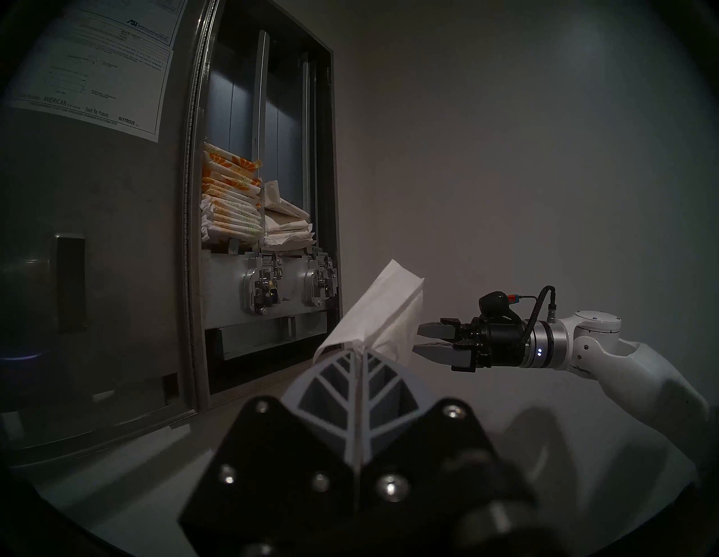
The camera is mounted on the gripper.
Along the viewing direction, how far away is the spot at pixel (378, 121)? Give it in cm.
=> Roughly 77.8 cm.
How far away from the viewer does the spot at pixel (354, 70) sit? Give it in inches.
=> About 28.7 in from the camera.
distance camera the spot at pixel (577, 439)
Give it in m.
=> Roughly 0.531 m from the viewpoint.
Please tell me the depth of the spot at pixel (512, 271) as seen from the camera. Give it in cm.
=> I'd say 62.2 cm.
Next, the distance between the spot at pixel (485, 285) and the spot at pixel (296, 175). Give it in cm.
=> Best guess: 49.9 cm.
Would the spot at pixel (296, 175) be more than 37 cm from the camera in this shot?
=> Yes.
